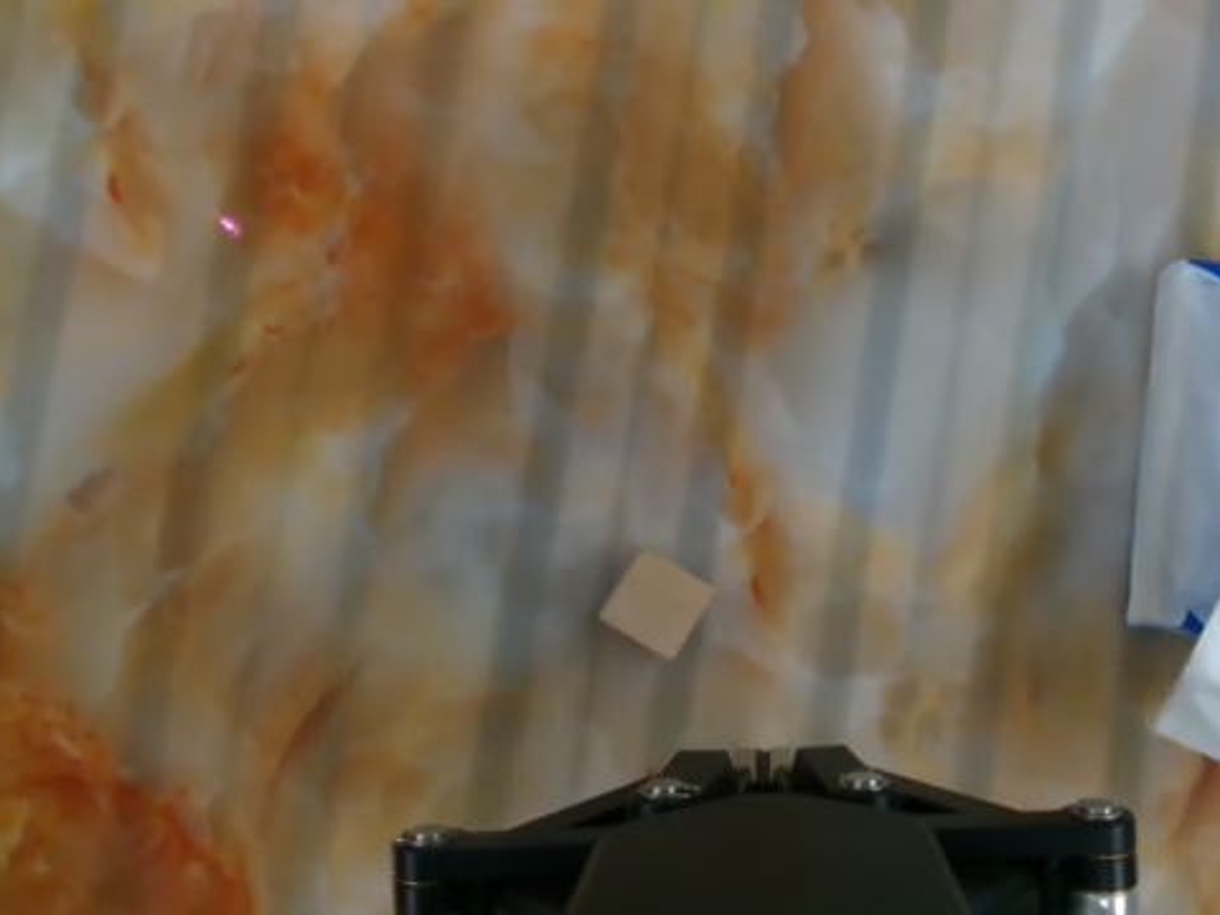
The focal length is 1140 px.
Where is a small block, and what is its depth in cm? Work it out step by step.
Position in the image: (657, 601)
Opposite edges: (621, 582), (693, 625)
Apparent span = sqrt((693 - 621)^2 + (625 - 582)^2) = 84 px
Physical span: about 2.0 cm
Distance = focal length * physical span / apparent span = 1140 * 2.0 / 84 = 27.1 cm
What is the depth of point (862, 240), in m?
0.299
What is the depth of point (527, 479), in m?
0.285
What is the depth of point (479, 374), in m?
0.284
